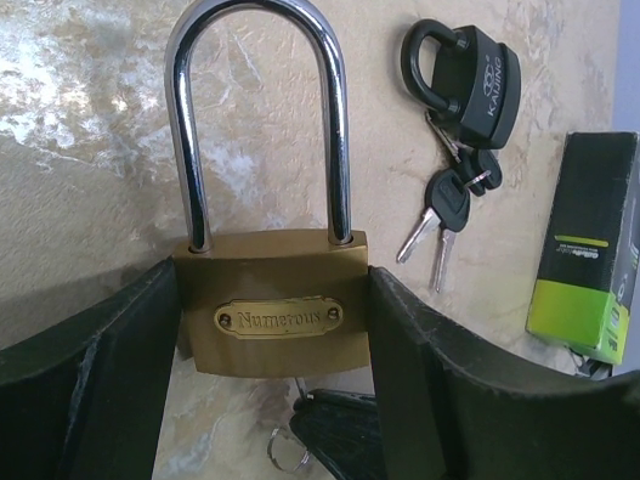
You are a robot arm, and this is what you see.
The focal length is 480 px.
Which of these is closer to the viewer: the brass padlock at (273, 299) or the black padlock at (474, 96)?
the brass padlock
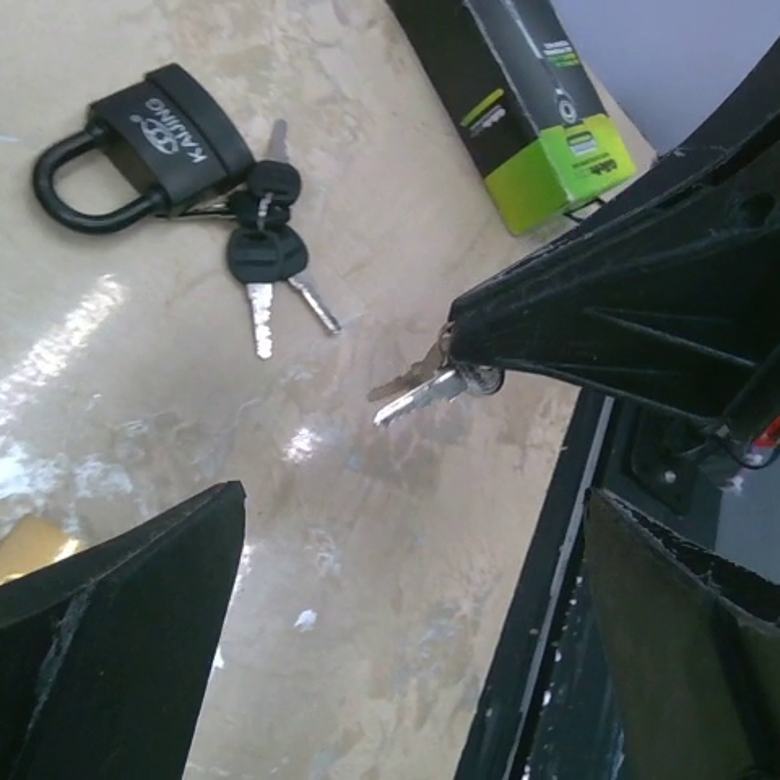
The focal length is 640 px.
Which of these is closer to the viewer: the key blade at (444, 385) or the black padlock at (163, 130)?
the key blade
